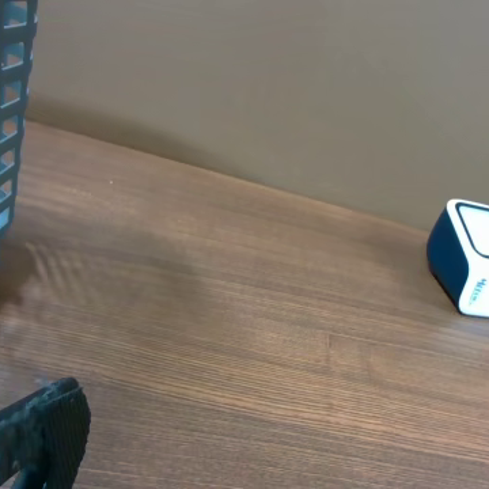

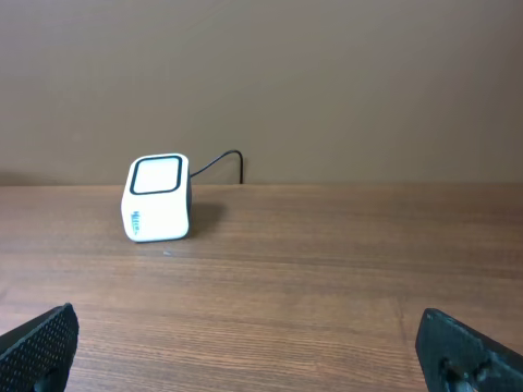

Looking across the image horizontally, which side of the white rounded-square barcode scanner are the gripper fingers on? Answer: right
